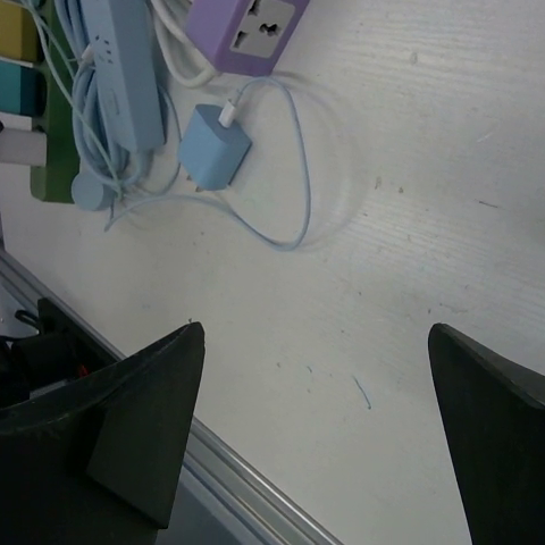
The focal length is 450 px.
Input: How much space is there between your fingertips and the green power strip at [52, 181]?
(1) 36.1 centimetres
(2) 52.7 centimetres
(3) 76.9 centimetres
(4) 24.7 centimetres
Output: 1
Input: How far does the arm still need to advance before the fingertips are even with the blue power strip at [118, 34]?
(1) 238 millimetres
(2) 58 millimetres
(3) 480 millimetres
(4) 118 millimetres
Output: 1
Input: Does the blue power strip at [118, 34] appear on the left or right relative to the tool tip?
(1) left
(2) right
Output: 1
